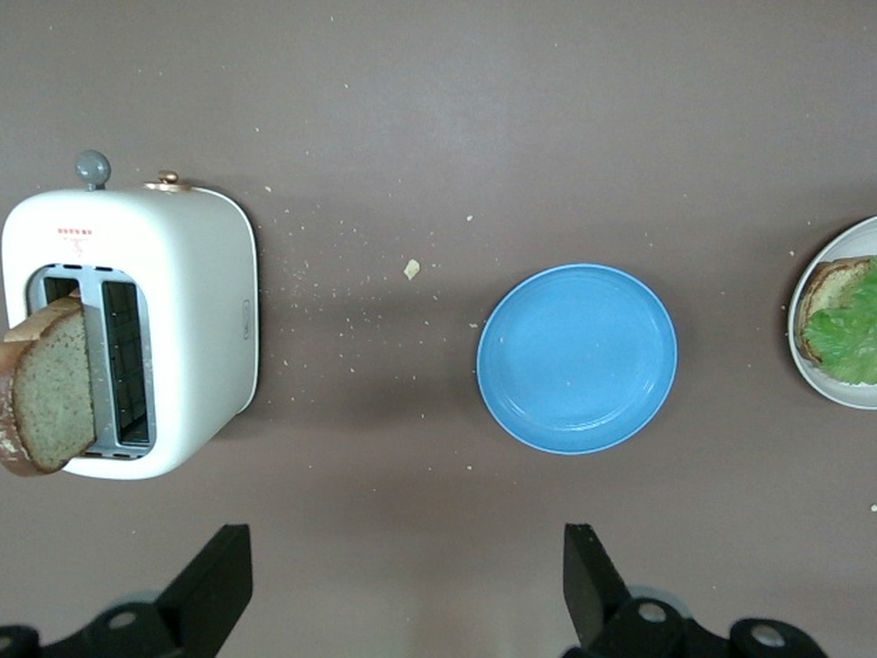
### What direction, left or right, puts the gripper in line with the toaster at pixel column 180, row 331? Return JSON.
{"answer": "left"}

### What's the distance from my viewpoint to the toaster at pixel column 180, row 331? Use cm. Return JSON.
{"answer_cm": 38.9}

